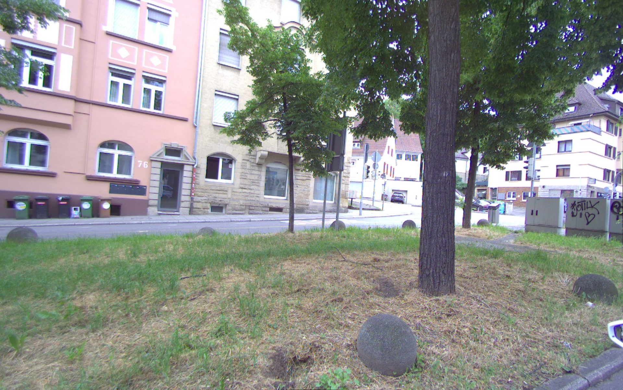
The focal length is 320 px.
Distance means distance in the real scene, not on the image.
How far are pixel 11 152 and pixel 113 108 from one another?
4356mm

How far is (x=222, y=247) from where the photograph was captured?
602 cm

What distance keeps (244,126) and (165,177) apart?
1043 centimetres

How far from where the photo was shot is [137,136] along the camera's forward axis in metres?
15.4

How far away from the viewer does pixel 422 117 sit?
13.7ft

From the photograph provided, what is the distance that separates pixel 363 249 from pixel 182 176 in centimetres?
1299

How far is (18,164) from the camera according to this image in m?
13.5

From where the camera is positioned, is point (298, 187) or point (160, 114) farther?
point (298, 187)

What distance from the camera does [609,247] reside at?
26.2ft

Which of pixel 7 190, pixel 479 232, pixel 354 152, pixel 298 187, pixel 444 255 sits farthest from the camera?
pixel 354 152

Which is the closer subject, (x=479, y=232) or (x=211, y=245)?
(x=211, y=245)

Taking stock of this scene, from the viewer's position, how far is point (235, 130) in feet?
26.8

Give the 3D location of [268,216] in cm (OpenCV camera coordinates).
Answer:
(-230, 95, 1640)

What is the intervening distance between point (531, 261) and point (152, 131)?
1612 centimetres

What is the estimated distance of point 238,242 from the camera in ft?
21.8

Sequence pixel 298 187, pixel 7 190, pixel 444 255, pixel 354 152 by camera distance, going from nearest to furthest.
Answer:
pixel 444 255
pixel 7 190
pixel 298 187
pixel 354 152

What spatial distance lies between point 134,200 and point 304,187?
9.32m

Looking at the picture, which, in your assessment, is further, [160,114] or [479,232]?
[160,114]

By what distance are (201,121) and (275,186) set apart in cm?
771

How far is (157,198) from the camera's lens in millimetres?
16266

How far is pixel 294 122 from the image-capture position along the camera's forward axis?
7.79 m

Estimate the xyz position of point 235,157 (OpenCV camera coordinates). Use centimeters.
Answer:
(-440, -213, 1786)

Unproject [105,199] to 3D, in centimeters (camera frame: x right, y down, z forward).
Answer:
(-941, 9, 1441)
